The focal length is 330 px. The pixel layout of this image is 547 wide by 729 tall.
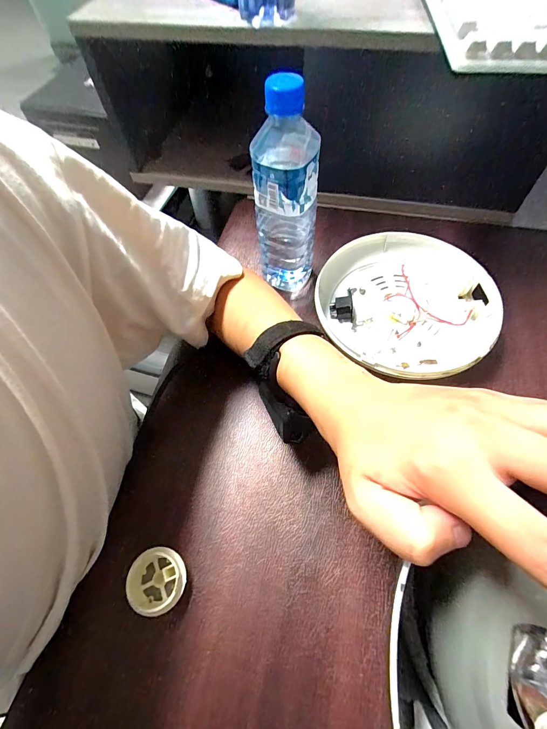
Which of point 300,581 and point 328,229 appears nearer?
point 300,581

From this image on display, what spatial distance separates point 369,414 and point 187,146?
511 millimetres

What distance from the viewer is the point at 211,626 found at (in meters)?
0.274

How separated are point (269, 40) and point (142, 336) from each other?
13.74 inches

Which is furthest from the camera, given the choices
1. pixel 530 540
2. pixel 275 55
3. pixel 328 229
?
pixel 328 229

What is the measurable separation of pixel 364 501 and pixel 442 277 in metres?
0.356

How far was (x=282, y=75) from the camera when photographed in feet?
0.884

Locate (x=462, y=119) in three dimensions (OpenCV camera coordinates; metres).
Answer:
(0.195, -0.253, 0.344)

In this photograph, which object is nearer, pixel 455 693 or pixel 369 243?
pixel 455 693

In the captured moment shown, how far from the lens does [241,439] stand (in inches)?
13.76

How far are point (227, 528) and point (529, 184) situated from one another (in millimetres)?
552

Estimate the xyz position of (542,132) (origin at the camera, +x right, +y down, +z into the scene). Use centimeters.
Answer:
(28.6, -24.7, 35.4)

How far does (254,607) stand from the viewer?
10.97 inches

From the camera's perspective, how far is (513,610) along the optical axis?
0.144 meters

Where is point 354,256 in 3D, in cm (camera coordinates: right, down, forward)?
(10.5, -14.0, 43.3)

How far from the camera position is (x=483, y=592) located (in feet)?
0.501

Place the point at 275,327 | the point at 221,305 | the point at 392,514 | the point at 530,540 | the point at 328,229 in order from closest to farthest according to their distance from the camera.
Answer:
1. the point at 530,540
2. the point at 392,514
3. the point at 275,327
4. the point at 221,305
5. the point at 328,229

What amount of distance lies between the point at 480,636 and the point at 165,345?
494 mm

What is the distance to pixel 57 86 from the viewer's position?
2.263 ft

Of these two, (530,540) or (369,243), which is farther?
(369,243)

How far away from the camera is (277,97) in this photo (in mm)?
275

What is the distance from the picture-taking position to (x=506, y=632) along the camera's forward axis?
0.142 m

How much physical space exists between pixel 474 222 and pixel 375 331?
0.854 feet
